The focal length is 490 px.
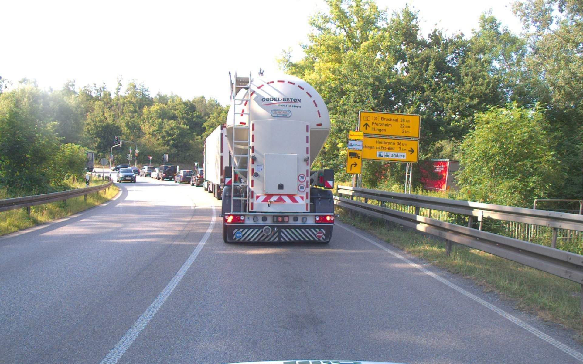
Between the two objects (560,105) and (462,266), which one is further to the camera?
(560,105)

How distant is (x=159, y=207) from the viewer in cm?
2210

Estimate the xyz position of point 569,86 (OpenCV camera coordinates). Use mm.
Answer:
(17722, -5721, 31841)

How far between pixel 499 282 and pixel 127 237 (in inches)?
336

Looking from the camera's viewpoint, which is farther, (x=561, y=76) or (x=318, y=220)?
(x=561, y=76)

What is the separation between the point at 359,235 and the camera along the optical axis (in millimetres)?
12893

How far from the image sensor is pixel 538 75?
127 feet

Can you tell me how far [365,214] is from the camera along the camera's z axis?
16.4 metres

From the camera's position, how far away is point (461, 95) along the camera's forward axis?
91.6 ft

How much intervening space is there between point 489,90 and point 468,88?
118cm

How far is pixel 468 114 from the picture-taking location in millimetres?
28602

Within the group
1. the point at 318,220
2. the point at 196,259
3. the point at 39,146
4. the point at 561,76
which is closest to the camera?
the point at 196,259

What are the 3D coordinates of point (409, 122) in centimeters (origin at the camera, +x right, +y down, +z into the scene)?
(500, -240, 2166)

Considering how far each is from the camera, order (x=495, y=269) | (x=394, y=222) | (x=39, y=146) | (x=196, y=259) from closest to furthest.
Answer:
1. (x=495, y=269)
2. (x=196, y=259)
3. (x=394, y=222)
4. (x=39, y=146)

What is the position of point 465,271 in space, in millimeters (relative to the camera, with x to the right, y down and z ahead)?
(2716, 1416, 7843)

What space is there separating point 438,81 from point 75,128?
38.4 meters

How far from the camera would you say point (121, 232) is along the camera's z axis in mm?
12703

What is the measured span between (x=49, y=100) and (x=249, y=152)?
45043 mm

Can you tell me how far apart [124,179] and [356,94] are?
37.0 metres

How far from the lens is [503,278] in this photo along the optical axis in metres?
7.27

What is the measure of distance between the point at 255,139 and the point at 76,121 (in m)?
45.9

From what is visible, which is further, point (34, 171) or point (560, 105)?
point (560, 105)

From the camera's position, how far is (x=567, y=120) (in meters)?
33.4
